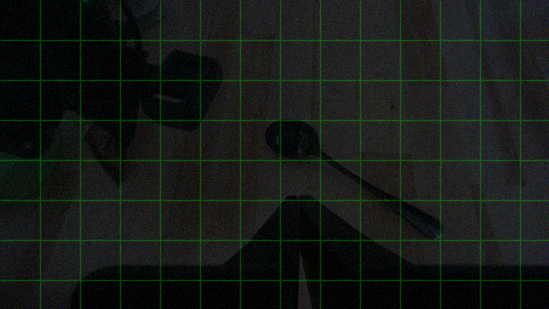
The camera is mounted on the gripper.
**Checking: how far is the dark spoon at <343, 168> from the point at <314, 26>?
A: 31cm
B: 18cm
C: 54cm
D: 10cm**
B

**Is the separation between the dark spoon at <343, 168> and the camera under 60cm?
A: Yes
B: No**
A

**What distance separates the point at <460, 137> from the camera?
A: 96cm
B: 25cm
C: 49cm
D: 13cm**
B

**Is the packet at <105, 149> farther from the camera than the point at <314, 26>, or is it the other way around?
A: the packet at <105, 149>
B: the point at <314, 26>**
B

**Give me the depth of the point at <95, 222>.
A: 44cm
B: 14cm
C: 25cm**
C

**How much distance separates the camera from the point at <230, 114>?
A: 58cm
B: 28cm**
B

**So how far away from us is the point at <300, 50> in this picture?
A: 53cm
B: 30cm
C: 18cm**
B

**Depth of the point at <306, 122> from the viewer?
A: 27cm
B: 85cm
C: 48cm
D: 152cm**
A

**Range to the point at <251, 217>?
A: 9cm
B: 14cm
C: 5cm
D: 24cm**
D

